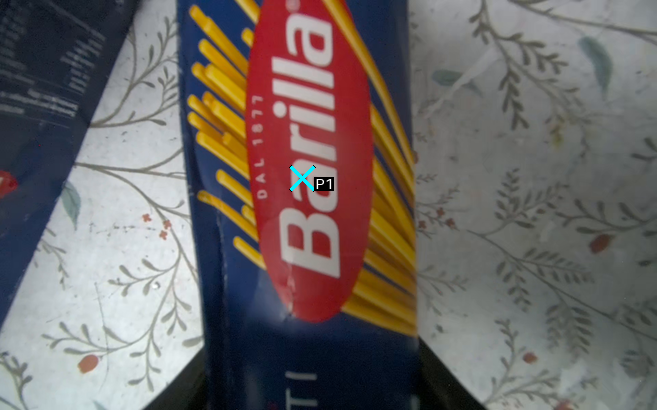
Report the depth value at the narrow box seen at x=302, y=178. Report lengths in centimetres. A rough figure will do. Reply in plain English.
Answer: Maybe 6 cm.
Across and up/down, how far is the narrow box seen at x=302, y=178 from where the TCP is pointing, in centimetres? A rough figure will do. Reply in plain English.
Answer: Slide 0 cm left and 7 cm up.
